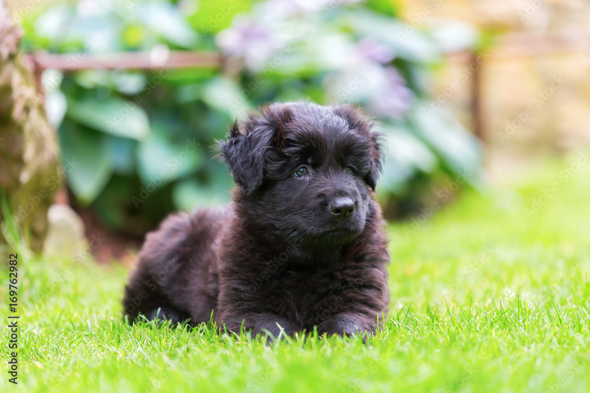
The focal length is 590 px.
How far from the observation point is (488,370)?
6.64ft

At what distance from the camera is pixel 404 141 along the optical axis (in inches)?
305

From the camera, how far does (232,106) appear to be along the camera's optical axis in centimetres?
636

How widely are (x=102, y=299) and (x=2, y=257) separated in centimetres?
102

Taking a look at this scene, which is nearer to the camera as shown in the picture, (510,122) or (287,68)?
(287,68)

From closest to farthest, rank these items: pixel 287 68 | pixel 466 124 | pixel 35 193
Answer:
pixel 35 193
pixel 287 68
pixel 466 124

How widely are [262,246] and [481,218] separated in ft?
18.6

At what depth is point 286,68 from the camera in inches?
271

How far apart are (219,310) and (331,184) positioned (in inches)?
34.0

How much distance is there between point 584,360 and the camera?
85.4 inches

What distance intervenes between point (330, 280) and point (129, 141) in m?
4.15

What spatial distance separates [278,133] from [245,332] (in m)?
0.97

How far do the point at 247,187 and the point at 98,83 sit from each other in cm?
389

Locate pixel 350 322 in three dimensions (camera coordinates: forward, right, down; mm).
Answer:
(2678, 254, 575)

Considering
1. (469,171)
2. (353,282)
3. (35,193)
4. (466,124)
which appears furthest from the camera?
(466,124)

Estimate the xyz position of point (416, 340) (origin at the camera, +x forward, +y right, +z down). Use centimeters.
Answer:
(247, 51, 60)

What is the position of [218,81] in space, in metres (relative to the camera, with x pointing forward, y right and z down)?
(6.64, -0.86, -1.30)

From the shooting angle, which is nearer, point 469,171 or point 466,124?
point 469,171

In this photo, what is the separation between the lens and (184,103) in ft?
21.8

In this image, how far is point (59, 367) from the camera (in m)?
2.48

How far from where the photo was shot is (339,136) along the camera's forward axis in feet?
9.41

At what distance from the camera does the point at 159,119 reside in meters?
6.63

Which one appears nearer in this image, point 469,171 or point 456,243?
point 456,243
